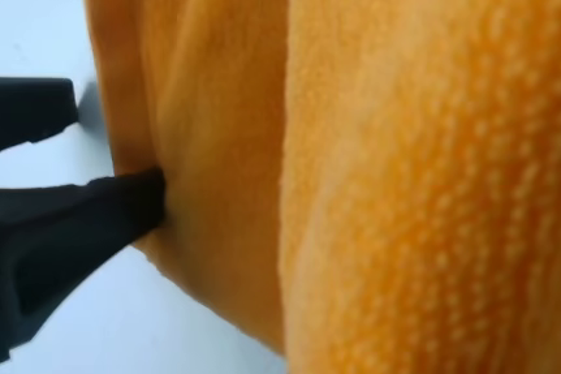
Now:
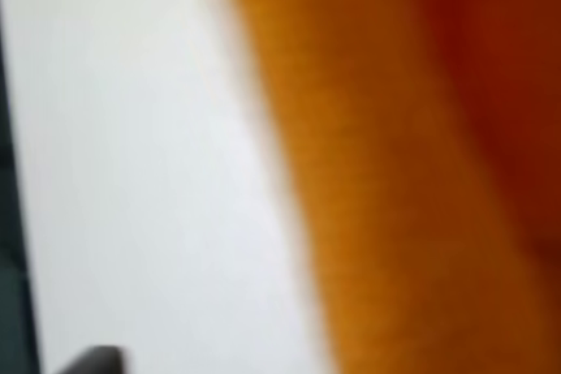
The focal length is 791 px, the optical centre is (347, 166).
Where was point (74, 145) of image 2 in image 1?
out of view
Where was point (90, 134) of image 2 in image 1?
out of view
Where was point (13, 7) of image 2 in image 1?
out of view
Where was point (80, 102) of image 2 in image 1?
out of view
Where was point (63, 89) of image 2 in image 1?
out of view
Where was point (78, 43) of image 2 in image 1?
out of view
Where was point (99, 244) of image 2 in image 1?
out of view
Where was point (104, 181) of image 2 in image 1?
out of view
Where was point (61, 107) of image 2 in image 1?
out of view
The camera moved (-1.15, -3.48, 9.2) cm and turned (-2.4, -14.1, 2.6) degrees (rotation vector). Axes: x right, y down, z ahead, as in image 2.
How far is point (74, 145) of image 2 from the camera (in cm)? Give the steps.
Match in image 1: out of view, so can't triangulate
Depth by eye ≈ 43.8 cm
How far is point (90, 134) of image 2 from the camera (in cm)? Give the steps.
Match in image 1: out of view, so can't triangulate
Depth by eye ≈ 41.5 cm
